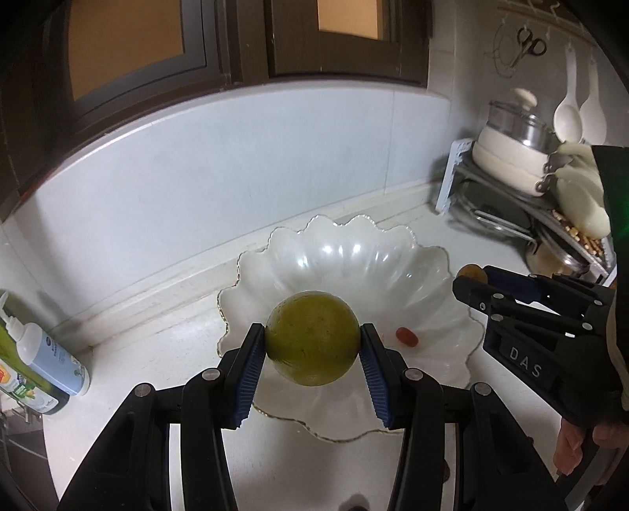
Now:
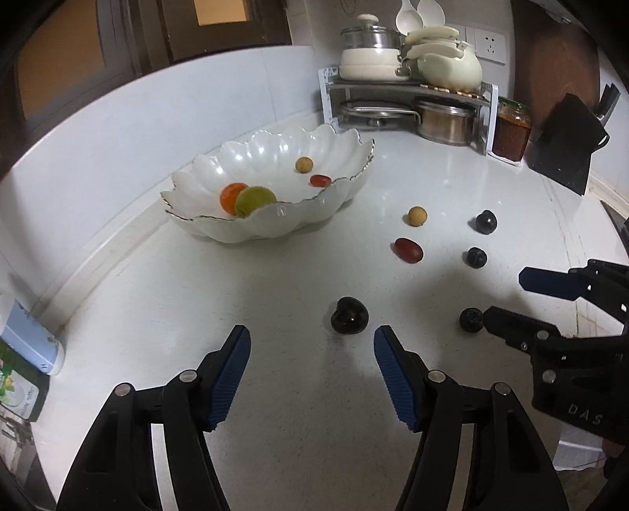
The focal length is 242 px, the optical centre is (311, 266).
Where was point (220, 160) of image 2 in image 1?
[304, 245]
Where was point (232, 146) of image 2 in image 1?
[324, 229]
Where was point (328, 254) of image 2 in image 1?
[374, 446]
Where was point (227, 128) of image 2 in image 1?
[324, 190]
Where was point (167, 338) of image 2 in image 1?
hidden
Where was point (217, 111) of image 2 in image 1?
[317, 167]
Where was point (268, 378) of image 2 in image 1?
out of view
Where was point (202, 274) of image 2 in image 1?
hidden
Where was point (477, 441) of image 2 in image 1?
on the gripper
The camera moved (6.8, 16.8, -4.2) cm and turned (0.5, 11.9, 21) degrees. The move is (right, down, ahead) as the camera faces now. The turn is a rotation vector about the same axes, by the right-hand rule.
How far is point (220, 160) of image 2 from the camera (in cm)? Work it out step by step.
Same point in image 1: (304, 245)
Lens distortion: too large to triangulate
Depth ≈ 36.4 cm
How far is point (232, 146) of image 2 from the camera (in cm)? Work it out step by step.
Same point in image 1: (324, 229)
Lens distortion: too large to triangulate
Depth ≈ 37.3 cm
